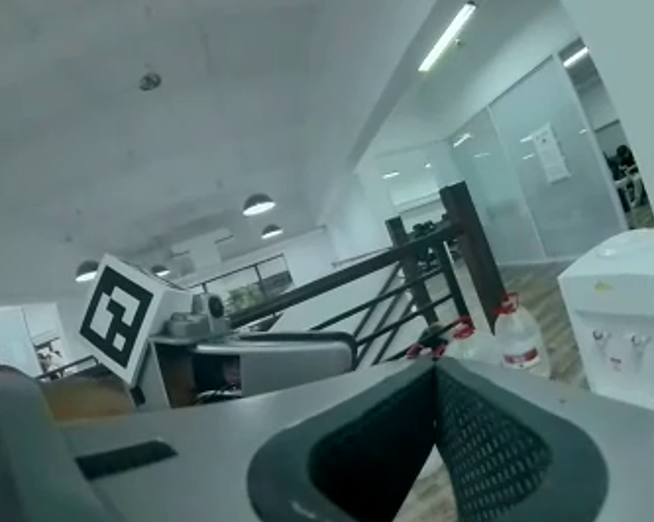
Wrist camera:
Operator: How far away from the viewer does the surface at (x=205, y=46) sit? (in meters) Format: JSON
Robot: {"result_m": 2.682}
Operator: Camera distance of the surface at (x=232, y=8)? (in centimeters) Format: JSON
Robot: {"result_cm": 231.4}
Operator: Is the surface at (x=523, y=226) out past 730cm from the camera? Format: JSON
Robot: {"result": false}
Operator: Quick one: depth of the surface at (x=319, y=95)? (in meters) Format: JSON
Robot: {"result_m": 3.478}
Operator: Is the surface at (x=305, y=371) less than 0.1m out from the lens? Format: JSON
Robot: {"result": false}
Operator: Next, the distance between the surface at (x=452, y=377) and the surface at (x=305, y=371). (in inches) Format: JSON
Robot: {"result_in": 5.5}
